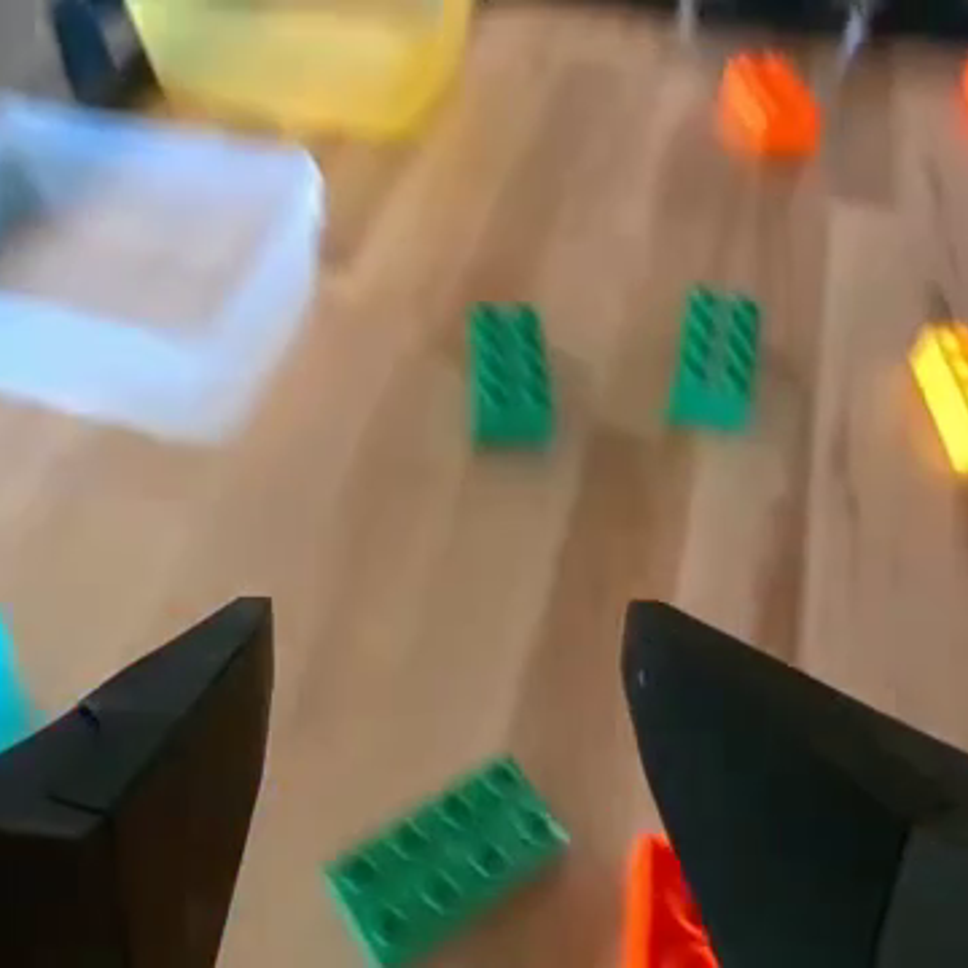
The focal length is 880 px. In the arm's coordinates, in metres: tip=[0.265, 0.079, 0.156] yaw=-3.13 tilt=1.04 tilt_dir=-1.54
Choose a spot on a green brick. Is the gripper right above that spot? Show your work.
Green brick: pixel (442, 864)
Spot straight below the gripper: (448, 935)
Offset right in the picture: about -0.001 m
Offset up in the picture: about 0.017 m
Picture right, in the arm's axes = (cos(yaw), sin(yaw)) = (cos(-3.13), sin(-3.13)) = (-1.000, -0.012)
Picture up, in the arm's axes = (-sin(yaw), cos(yaw)) = (0.012, -1.000)
Move = offset right * picture right + offset up * picture up = -0.001 * (-1.000, -0.012) + 0.017 * (0.012, -1.000) = (0.001, -0.017) m
New position = tip + move = (0.265, 0.079) + (0.001, -0.017) = (0.266, 0.062) m
Distance to move = sqrt(0.001^2 + (-0.017)^2) = 0.017 m
Lined up (within 0.02 m)? 0.017 < 0.02, so yes
